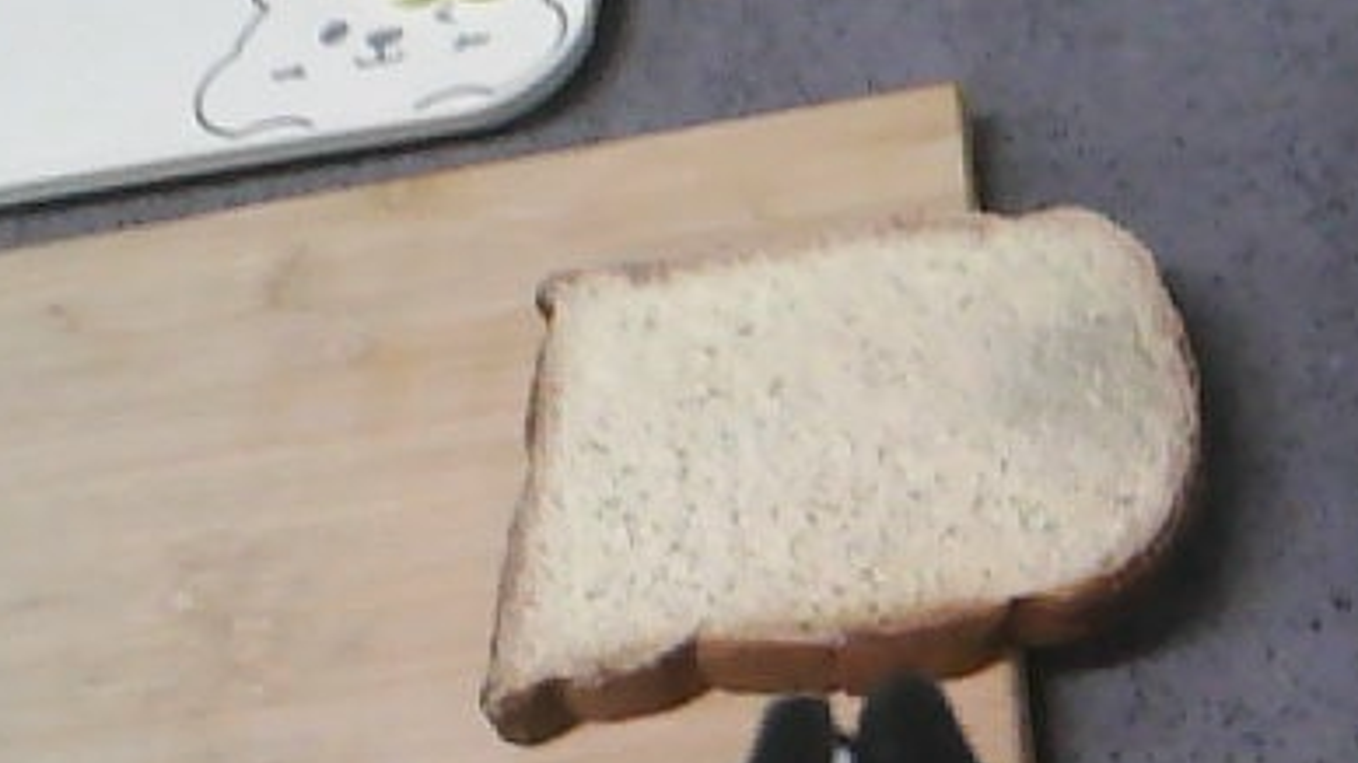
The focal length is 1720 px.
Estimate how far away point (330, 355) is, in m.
0.414
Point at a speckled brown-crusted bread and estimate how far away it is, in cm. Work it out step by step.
Position in the image: (838, 460)
Edges: (519, 512), (1195, 412)
Apparent span = sqrt((1195 - 519)^2 + (512 - 412)^2) = 683 px
Physical span ≈ 13.6 cm
Depth = focal length * physical span / apparent span = 1720 * 13.6 / 683 = 34.2 cm
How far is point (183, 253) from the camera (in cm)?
44.8
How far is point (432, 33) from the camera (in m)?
0.506
